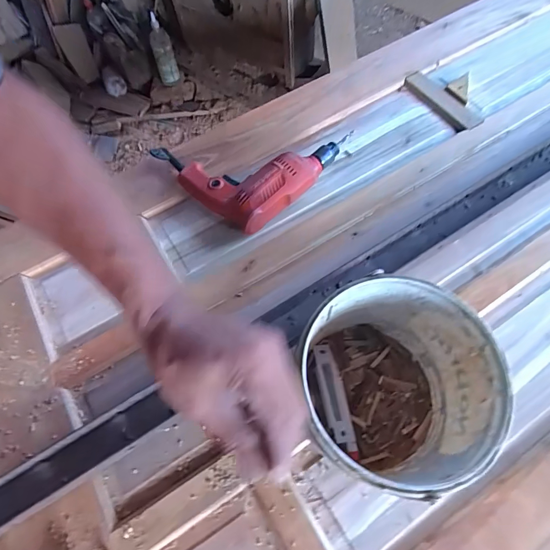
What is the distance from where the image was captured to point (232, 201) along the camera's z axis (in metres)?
0.61

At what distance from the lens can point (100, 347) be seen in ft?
1.78

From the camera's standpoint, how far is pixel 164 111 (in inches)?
72.55

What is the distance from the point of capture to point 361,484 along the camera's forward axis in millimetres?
455

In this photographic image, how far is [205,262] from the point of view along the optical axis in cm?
61.2

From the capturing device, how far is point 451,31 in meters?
0.81

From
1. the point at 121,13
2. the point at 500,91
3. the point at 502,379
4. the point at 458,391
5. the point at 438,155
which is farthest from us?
the point at 121,13

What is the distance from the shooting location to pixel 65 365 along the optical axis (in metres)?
0.53

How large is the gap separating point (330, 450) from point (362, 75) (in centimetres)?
73.4

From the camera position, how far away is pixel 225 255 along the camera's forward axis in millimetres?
611

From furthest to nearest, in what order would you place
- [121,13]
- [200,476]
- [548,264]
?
1. [121,13]
2. [548,264]
3. [200,476]

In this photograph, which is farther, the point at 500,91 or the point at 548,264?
the point at 500,91

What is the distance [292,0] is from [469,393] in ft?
4.51

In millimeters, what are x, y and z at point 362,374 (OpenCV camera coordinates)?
(115, 130, 492)

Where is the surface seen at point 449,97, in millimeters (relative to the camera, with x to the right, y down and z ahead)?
(343, -350, 736)

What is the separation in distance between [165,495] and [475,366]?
15.36 inches

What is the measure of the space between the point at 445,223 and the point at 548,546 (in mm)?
433

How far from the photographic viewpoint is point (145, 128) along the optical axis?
185.0 centimetres

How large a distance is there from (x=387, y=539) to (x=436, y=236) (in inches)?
16.84

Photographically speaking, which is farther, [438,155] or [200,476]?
[438,155]

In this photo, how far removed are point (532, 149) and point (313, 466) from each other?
2.047ft

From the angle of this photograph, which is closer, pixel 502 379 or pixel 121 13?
pixel 502 379

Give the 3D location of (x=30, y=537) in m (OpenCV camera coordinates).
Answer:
(-0.290, 0.311, 0.443)
